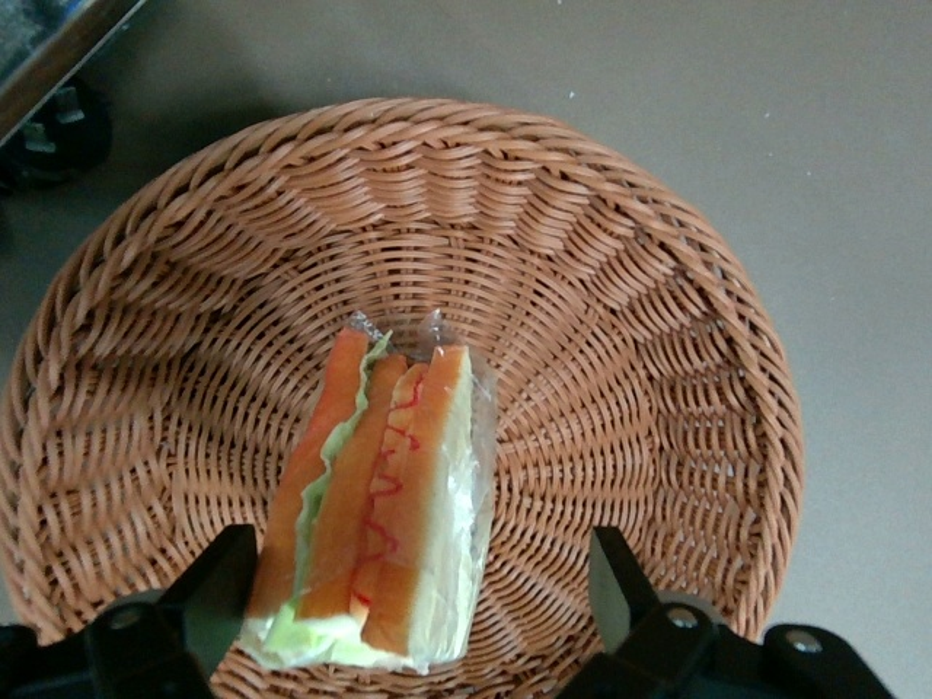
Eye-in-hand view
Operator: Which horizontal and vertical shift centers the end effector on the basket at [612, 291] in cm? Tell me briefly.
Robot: Shift 7.1 centimetres right and 6.7 centimetres up.
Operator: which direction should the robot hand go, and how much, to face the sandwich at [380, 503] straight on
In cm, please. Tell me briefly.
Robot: Go 1.2 centimetres left and 1.6 centimetres up.
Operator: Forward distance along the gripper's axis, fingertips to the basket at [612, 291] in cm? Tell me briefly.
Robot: It's 8.1 centimetres.
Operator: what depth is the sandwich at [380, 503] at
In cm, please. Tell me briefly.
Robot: Depth: 15.0 centimetres.
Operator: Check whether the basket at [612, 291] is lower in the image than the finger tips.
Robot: No.
